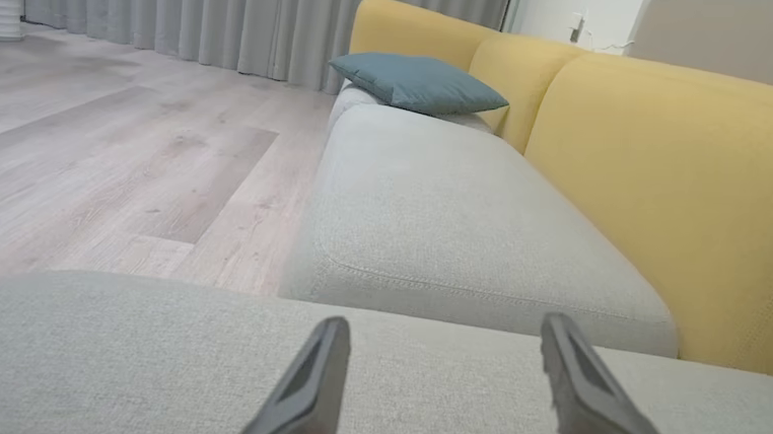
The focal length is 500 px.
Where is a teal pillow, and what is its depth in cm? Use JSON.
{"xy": [417, 84], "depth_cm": 159.0}
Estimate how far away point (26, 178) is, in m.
1.26
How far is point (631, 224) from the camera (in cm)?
95.8
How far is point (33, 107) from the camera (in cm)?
172.6
